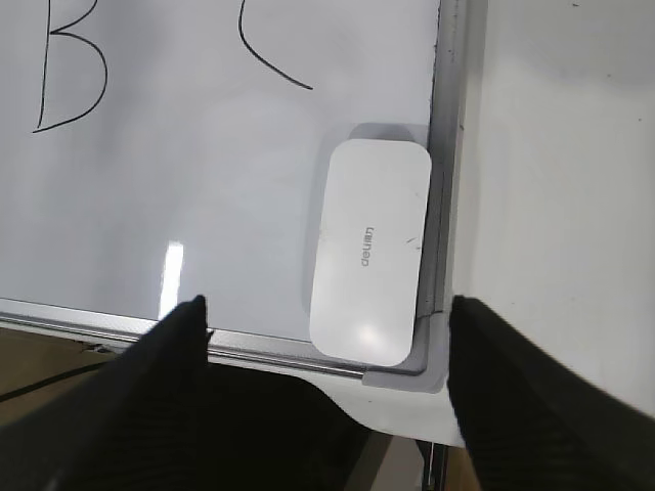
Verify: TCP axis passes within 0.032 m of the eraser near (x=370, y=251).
nope
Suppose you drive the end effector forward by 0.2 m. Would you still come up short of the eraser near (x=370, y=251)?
nope
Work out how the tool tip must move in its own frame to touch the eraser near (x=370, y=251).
right by 0.030 m, down by 0.063 m, forward by 0.163 m
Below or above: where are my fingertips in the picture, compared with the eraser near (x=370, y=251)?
below
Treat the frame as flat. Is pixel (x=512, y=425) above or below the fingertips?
below
